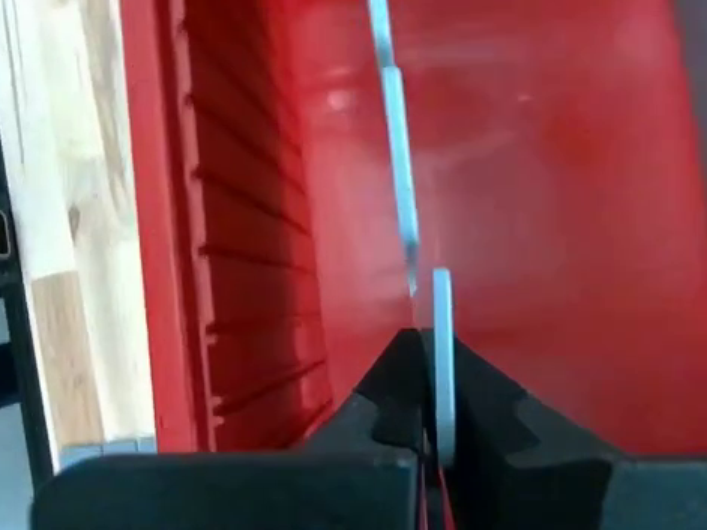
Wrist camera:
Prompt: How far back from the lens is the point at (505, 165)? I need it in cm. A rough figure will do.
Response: 36 centimeters

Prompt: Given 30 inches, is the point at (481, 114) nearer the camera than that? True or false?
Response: True

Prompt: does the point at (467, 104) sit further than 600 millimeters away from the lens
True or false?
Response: False

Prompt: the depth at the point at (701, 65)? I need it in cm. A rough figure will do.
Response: 33 centimeters

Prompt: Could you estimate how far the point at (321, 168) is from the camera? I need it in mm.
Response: 370 millimeters

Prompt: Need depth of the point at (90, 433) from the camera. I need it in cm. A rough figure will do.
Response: 42 centimeters

